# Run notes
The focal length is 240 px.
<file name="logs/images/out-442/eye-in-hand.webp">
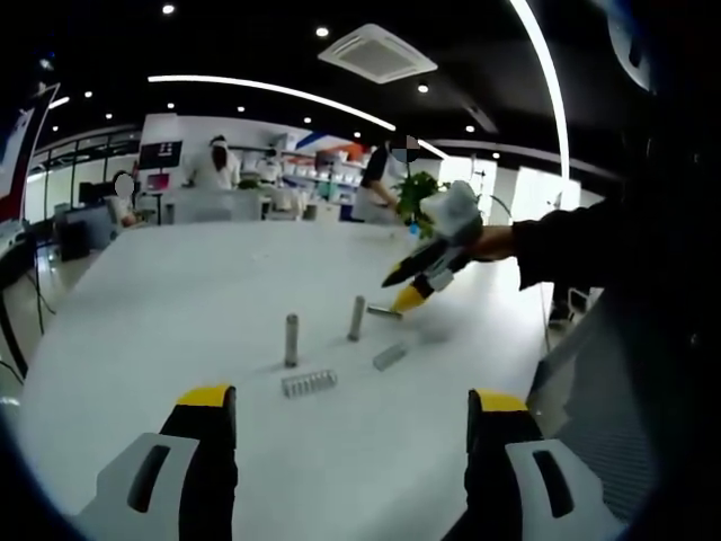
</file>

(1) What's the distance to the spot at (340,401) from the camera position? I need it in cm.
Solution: 20.1
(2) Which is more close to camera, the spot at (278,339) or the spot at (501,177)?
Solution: spot at (278,339)
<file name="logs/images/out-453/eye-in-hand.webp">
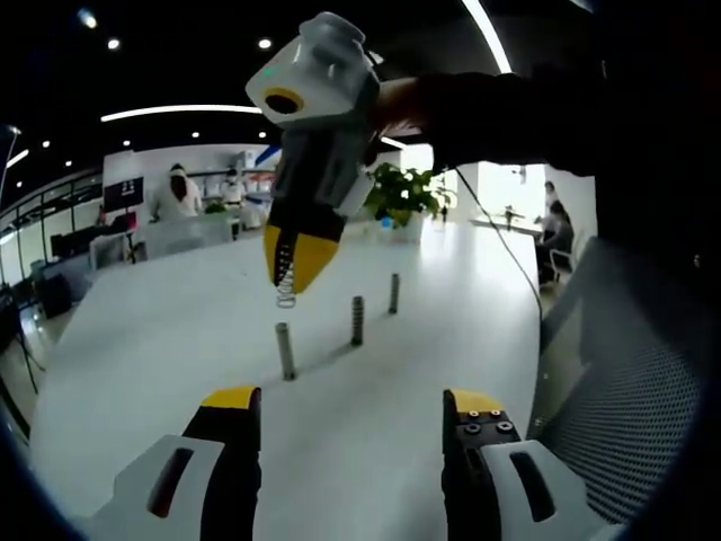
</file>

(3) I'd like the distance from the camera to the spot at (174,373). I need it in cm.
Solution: 19.2
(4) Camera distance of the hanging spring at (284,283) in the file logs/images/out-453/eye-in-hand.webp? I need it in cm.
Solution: 18.4
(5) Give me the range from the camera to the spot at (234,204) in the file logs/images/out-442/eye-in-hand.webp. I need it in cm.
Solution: 103.9
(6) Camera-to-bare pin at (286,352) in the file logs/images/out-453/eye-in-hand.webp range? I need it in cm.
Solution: 20.4
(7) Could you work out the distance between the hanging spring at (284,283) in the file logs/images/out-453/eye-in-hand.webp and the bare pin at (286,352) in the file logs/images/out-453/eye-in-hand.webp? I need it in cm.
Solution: 6.6
